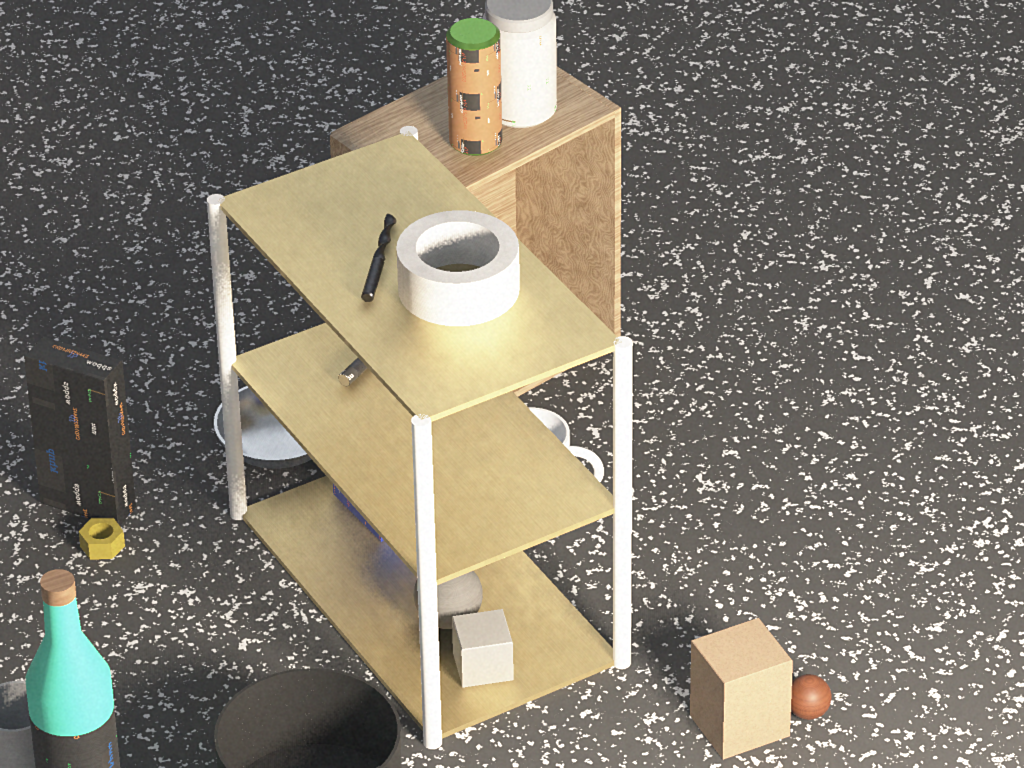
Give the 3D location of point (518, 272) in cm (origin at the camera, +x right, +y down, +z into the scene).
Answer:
(0.6, -10.1, 377.1)

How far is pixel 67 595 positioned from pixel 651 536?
2.382ft

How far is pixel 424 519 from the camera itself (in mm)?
3708

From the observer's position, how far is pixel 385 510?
3848 millimetres

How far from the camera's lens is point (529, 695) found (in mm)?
3931

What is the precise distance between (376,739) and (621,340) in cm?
44.8

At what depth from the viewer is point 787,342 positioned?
4357mm

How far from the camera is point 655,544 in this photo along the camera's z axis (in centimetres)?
410.8

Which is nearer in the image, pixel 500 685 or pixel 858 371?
pixel 500 685

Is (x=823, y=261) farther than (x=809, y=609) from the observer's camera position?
Yes

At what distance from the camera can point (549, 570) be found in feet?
13.385

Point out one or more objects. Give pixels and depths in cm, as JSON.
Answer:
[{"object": "bottle", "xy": [69, 688], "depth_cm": 366.2}]

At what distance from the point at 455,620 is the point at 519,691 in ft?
0.298

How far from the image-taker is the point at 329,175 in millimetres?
3935

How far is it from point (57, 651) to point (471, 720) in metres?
0.449

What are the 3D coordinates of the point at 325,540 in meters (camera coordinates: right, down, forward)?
(-0.185, 0.155, 4.110)

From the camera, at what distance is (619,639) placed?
3944mm

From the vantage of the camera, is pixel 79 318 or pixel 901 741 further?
pixel 79 318
